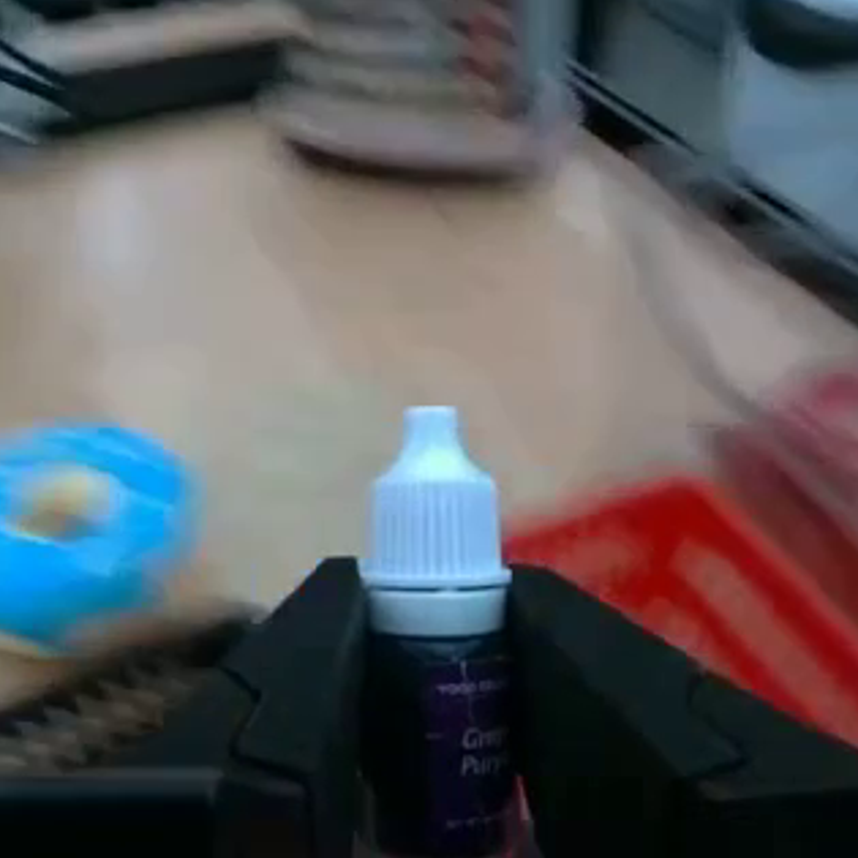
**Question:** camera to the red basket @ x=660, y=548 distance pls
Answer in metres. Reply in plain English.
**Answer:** In this image, the depth of the red basket @ x=660, y=548 is roughly 0.24 metres.

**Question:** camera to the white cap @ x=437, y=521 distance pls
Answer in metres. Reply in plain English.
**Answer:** In this image, the depth of the white cap @ x=437, y=521 is roughly 0.10 metres.

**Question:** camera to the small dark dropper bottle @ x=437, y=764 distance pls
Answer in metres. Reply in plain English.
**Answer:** In this image, the depth of the small dark dropper bottle @ x=437, y=764 is roughly 0.09 metres.

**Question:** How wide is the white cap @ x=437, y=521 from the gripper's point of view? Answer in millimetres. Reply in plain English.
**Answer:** In reality, the white cap @ x=437, y=521 is 14 millimetres wide.

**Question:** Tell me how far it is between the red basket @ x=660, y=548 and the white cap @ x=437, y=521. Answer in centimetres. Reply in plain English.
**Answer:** The segment joining the red basket @ x=660, y=548 and the white cap @ x=437, y=521 has a length of 17 centimetres.

